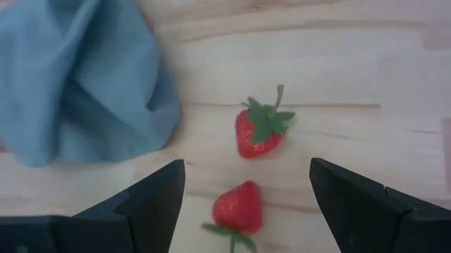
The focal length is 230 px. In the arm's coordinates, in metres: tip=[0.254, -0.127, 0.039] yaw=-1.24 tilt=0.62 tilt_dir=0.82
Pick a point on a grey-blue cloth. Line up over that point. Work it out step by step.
Grey-blue cloth: pixel (78, 78)
Where the gripper would land: (266, 167)
Gap right in the picture ≈ -0.129 m
Gap up in the picture ≈ 0.064 m
Picture right, in the arm's axes = (cos(yaw), sin(yaw)) = (cos(-1.24), sin(-1.24)) = (0.325, -0.946)
Picture up, in the arm's axes = (-sin(yaw), cos(yaw)) = (0.946, 0.325)
Move = gap right × picture right + gap up × picture up = -0.129 × (0.325, -0.946) + 0.064 × (0.946, 0.325) = (0.019, 0.143) m
Target = tip + move = (0.254, -0.127) + (0.019, 0.143) = (0.273, 0.016) m
Length of the move = √(0.019² + 0.143²) = 0.144 m
Lined up to begin with (within 0.02 m)? 0.144 ≥ 0.02, so no
